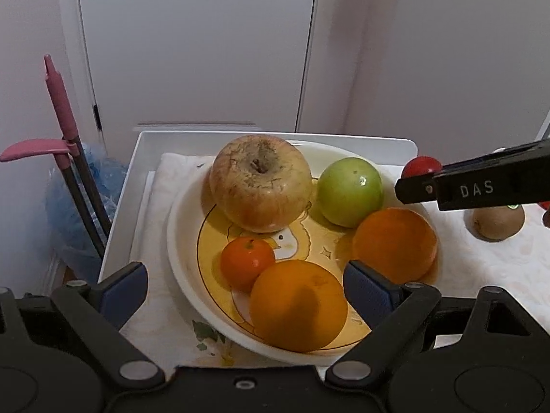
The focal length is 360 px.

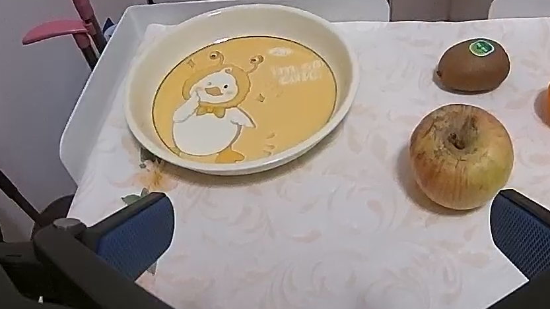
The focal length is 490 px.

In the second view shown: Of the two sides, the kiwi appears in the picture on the right.
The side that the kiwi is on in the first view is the right.
